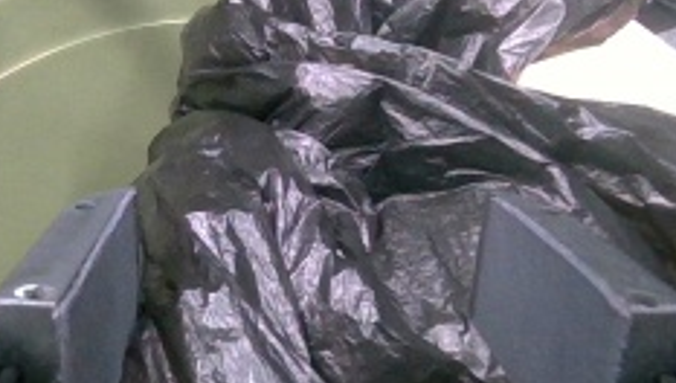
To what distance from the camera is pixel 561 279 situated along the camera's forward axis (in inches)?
3.09

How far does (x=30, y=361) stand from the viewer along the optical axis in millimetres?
62

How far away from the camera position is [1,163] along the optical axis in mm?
242

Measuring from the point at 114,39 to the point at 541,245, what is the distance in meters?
0.217

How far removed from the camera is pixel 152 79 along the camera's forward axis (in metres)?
0.267

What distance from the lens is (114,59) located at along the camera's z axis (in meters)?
0.255

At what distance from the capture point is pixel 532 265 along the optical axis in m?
0.084

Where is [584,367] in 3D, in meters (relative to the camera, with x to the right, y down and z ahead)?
(0.027, 0.019, 0.074)

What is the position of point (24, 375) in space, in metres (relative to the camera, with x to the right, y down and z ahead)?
(-0.033, 0.019, 0.062)

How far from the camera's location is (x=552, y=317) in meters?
0.080

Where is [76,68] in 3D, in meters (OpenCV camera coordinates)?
(-0.108, -0.051, 0.249)

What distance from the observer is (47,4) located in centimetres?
23.0

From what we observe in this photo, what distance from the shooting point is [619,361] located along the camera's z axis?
2.74 inches
